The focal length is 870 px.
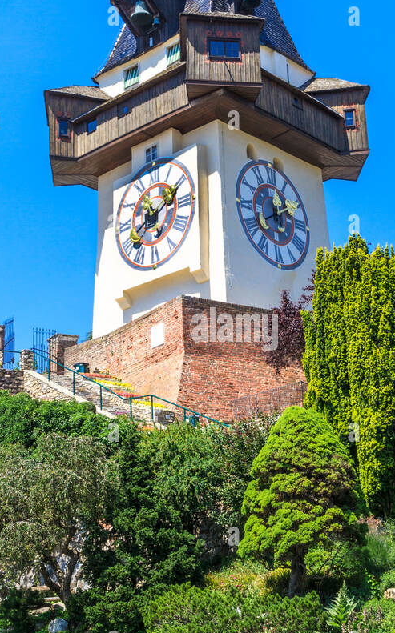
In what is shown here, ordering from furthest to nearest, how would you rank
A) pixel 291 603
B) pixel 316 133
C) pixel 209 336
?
pixel 316 133 > pixel 209 336 > pixel 291 603

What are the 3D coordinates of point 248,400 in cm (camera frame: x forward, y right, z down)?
(2322, 137, 225)

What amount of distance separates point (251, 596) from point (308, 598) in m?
1.45

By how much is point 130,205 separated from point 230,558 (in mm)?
17792

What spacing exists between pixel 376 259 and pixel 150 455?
6445 mm

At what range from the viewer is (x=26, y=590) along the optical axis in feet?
51.8

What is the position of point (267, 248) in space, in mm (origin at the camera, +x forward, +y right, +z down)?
(29905, 2388, -2320)

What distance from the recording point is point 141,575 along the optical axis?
1468cm

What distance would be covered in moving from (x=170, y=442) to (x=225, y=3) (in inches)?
784

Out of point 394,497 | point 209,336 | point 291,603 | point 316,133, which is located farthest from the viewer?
point 316,133

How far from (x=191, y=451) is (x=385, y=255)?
19.4ft

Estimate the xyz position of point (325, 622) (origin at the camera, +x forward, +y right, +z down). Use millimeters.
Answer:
(12849, 1930, 4614)

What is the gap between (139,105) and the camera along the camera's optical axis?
30.9 meters

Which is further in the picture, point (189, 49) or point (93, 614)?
point (189, 49)

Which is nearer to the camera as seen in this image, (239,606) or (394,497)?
(239,606)

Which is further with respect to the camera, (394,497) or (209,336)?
(209,336)

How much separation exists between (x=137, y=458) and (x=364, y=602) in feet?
15.9

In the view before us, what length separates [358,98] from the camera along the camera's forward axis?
109 feet

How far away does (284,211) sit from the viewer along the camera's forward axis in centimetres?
3107

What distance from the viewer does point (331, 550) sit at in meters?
13.7

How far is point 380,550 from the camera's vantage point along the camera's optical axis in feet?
49.9

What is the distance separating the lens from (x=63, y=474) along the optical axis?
1432 cm

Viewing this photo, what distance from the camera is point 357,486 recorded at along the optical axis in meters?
16.4
